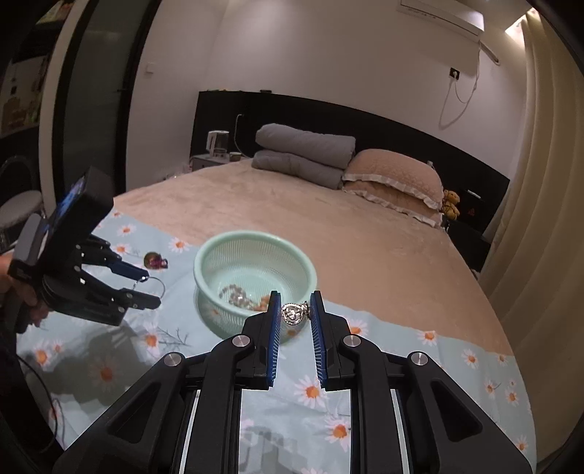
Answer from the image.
### What is the range offset of the point at (131, 336) behind the small silver-and-gold pendant earring near (294, 312)?
[A] 13.7 cm [B] 7.5 cm
A

### I'm trying to figure out if the point at (422, 151) or the point at (337, 283) is closer to the camera. Which?
[A] the point at (422, 151) [B] the point at (337, 283)
B

### What's the spatial distance between the small silver-and-gold pendant earring near (294, 312) and the point at (163, 280)?
[A] 67.4 cm [B] 227.2 cm [C] 123.8 cm [D] 36.7 cm
D

### Which is at less depth: the point at (442, 321) or the point at (257, 223)?
[A] the point at (442, 321) [B] the point at (257, 223)
A

